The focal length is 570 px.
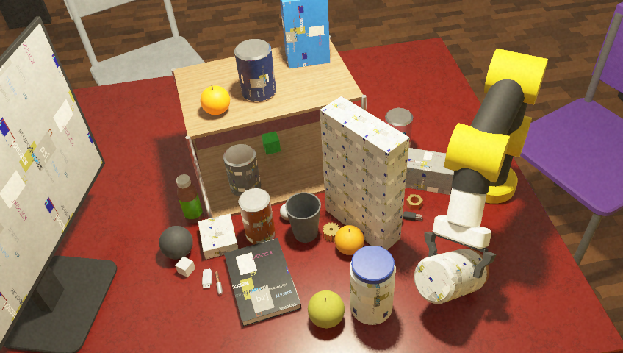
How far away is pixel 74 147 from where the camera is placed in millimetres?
1175

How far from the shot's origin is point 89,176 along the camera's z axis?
1.24 metres

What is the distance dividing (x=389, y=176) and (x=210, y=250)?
1.398 ft

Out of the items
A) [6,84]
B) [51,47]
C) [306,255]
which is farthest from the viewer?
[306,255]

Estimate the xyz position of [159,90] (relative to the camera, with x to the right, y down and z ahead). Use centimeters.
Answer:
(-44.9, -25.2, 167.1)

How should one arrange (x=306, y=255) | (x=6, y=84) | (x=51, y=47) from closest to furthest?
(x=6, y=84) → (x=51, y=47) → (x=306, y=255)

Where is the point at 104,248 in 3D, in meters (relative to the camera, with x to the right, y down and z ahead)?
(-0.463, 0.162, 1.271)

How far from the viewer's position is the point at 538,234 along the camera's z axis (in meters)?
1.23

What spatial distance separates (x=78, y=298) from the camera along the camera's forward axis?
3.842 ft

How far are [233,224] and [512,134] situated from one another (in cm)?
63.7

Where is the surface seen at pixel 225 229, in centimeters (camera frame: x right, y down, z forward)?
(-18.9, 11.6, 125.2)

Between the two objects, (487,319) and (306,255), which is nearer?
(487,319)

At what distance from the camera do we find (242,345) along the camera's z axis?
3.572 feet

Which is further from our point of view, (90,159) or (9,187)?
(90,159)

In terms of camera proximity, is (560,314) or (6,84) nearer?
(6,84)

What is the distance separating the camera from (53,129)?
3.610 ft

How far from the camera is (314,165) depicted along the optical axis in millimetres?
1405

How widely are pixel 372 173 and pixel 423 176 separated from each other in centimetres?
26.8

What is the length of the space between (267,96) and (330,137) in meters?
0.17

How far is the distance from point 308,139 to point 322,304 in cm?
52.9

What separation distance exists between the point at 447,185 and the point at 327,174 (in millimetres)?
294

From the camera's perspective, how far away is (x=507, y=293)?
113.5cm

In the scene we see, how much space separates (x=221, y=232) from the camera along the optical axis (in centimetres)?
124.6
